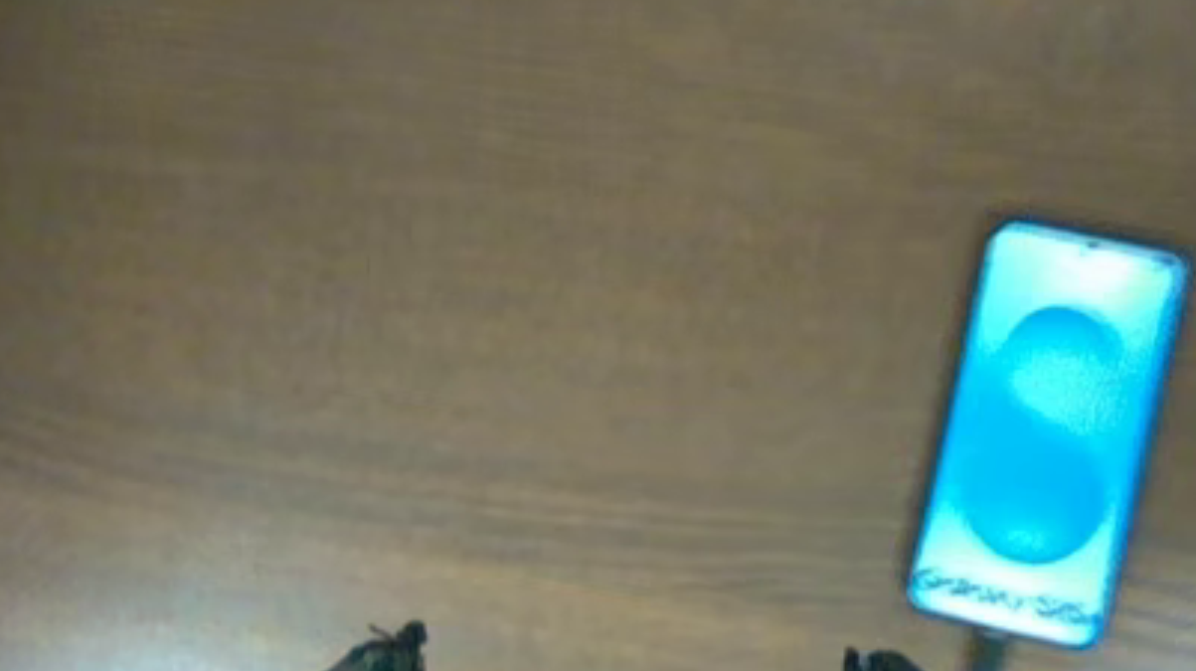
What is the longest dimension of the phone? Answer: 15.9 cm.
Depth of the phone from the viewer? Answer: 37.7 cm.
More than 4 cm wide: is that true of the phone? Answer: Yes.
